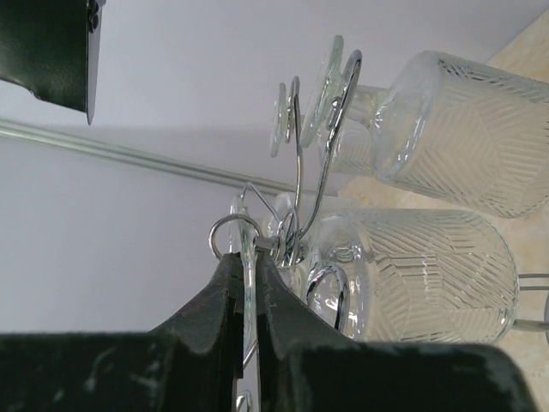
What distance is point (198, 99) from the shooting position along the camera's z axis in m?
0.735

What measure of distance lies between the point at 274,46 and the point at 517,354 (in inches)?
20.94

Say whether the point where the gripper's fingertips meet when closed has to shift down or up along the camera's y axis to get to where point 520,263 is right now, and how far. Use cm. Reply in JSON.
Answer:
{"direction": "down", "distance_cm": 4.6}

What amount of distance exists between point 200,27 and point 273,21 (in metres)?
0.117

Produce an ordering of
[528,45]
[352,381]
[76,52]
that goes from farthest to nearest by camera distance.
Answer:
[528,45] > [76,52] > [352,381]

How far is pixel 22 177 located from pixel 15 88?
22.0 centimetres

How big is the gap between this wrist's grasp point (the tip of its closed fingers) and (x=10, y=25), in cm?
15.6

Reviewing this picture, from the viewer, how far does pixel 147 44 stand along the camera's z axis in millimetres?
618

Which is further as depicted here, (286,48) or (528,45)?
(286,48)

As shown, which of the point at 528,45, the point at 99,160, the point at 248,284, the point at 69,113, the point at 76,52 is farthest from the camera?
the point at 99,160

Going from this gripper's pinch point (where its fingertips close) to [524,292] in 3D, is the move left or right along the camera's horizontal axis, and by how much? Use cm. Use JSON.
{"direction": "right", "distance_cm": 29.5}

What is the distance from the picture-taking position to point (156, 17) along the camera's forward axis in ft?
1.857

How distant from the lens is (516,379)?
3.3cm

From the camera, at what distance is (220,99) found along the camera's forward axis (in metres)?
0.728

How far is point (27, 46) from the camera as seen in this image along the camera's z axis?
0.560 ft

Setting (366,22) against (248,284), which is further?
(366,22)

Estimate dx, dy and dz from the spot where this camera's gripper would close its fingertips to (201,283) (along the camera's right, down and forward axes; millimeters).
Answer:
(-171, 170, 758)

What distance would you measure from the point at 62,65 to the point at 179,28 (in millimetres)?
466

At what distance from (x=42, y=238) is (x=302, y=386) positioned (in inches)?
38.37

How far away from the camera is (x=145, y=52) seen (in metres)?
0.637

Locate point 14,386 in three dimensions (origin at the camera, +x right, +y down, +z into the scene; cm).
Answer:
(-2.2, 1.5, 3.0)

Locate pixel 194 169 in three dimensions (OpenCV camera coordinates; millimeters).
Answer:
(-212, -96, 975)

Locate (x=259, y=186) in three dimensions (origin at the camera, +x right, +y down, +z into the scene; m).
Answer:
(-0.042, -0.053, 1.020)

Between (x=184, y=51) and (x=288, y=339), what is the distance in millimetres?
644

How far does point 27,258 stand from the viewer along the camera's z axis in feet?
2.676

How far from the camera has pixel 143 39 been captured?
0.609 meters
